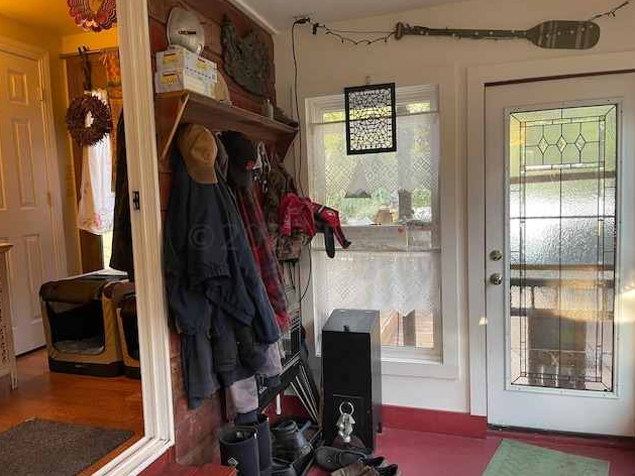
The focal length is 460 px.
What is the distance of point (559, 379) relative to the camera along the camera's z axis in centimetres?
250

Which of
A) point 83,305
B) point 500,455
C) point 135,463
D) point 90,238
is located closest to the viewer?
point 135,463

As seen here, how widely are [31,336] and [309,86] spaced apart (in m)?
2.74

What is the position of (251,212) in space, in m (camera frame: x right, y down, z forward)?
(-0.30, -0.12, 2.07)

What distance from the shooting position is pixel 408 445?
2.50 m

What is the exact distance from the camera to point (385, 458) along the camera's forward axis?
7.47 feet

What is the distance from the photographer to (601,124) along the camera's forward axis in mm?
2346

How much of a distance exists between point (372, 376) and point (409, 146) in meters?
1.28

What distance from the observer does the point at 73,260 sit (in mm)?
3744

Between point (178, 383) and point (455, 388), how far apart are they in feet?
5.12

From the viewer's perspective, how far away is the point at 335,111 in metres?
2.73

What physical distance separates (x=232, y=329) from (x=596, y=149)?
2027 mm

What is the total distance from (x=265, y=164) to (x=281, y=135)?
15.3 inches

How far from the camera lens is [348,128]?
2639mm

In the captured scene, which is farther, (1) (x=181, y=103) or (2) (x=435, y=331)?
(2) (x=435, y=331)

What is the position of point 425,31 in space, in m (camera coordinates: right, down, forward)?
(0.58, -1.12, 2.48)

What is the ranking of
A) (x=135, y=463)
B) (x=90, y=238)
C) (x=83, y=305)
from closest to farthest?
(x=135, y=463), (x=83, y=305), (x=90, y=238)

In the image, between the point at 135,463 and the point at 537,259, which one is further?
the point at 537,259

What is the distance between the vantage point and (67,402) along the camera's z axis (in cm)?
252

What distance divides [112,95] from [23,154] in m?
0.85

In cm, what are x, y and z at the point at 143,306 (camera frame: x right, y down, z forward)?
(-67, 26, 176)

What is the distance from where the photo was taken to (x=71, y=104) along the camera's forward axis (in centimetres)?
325

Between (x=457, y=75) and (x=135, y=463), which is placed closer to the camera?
(x=135, y=463)
